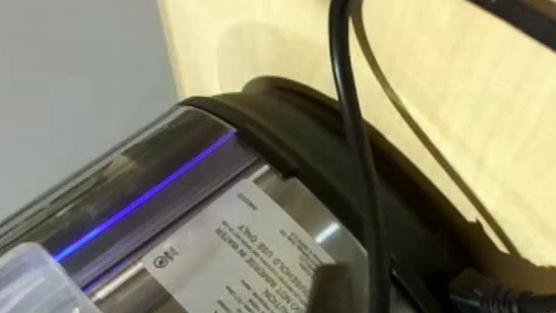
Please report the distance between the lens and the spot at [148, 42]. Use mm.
approx. 2052 millimeters

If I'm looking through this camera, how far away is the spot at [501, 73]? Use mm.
approx. 222 millimeters

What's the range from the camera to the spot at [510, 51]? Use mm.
approx. 212 millimeters

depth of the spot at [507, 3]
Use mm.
approx. 191 millimeters

